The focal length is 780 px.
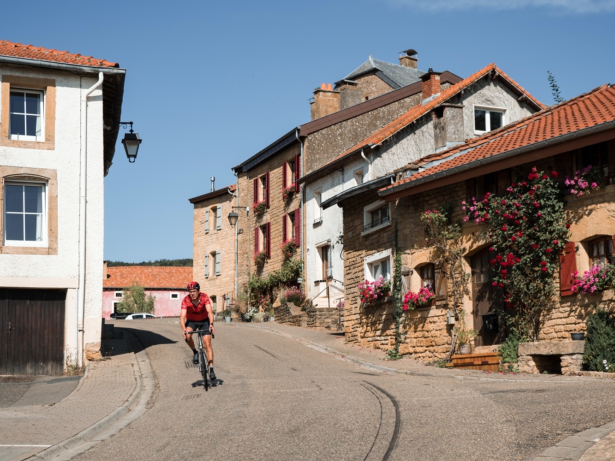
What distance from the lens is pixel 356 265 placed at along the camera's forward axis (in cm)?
2147

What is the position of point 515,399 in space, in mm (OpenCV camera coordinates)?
(2696, 2191, 10160)

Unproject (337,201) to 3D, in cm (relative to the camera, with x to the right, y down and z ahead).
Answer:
(86, -82, 2230)

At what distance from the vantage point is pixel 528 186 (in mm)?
15566

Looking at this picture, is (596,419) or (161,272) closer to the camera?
(596,419)

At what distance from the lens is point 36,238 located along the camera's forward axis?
632 inches

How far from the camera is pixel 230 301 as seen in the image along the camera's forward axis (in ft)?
133

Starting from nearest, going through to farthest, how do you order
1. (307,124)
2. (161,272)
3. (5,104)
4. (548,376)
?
(548,376) → (5,104) → (307,124) → (161,272)

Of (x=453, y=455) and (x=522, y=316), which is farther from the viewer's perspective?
(x=522, y=316)

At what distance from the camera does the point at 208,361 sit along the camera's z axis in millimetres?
12567

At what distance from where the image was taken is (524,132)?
1756 cm

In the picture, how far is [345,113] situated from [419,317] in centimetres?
1545

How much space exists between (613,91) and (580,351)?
22.7ft

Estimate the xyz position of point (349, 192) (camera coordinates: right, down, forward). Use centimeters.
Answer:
(111, -101, 2096)

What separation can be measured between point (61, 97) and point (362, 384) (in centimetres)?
897

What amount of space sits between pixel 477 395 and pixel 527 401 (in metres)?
1.01

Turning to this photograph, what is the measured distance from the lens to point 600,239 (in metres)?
14.6

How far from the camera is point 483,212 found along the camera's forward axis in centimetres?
1640

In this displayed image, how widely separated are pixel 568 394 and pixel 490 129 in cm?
1692

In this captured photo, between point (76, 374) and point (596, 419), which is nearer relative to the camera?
point (596, 419)

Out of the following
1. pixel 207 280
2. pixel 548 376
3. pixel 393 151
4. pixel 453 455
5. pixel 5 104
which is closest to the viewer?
pixel 453 455

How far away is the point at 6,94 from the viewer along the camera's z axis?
1609 cm

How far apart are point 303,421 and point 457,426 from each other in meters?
1.82
